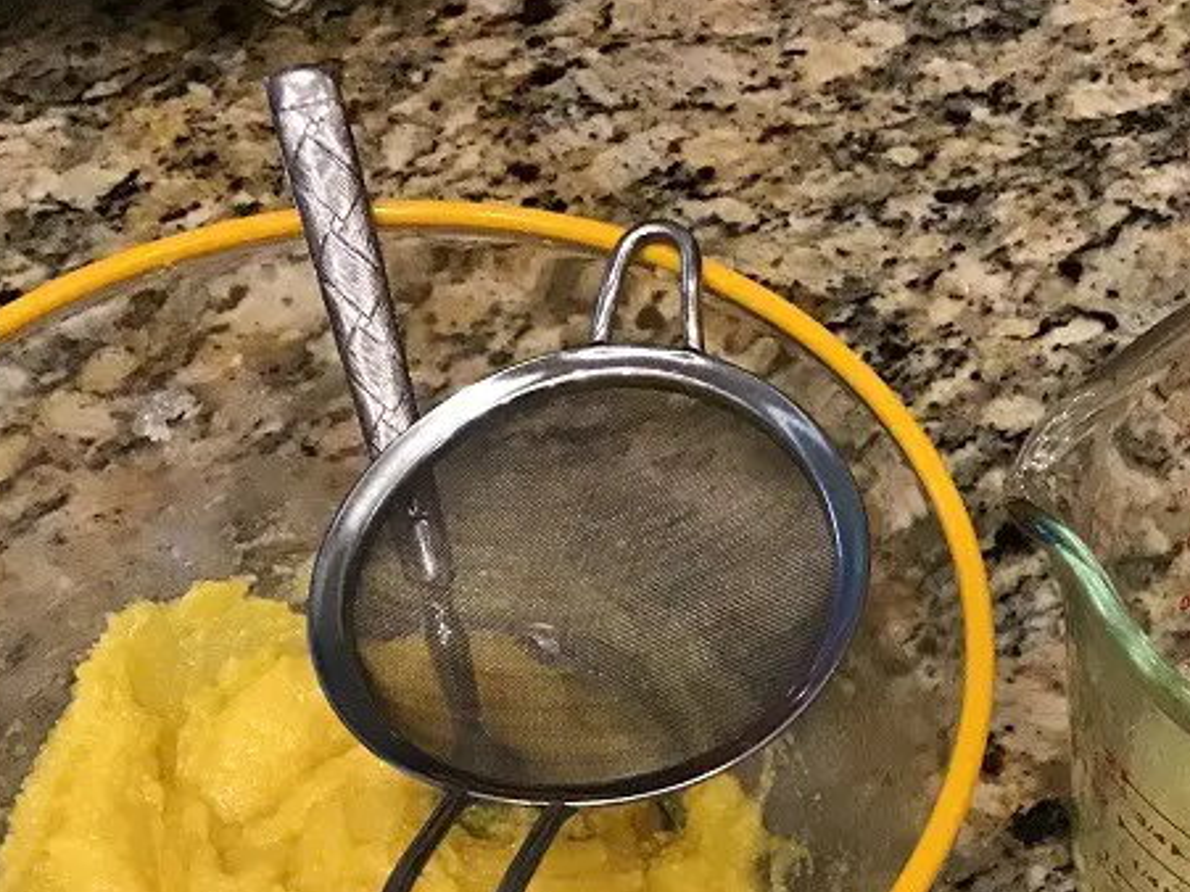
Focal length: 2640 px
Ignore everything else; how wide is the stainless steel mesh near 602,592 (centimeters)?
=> 8.8cm
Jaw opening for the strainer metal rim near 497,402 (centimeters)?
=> 10.1cm
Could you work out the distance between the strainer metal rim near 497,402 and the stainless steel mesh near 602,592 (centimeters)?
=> 4.1cm
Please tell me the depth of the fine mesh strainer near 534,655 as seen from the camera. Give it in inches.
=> 19.3in
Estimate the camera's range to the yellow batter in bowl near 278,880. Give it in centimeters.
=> 48.7cm
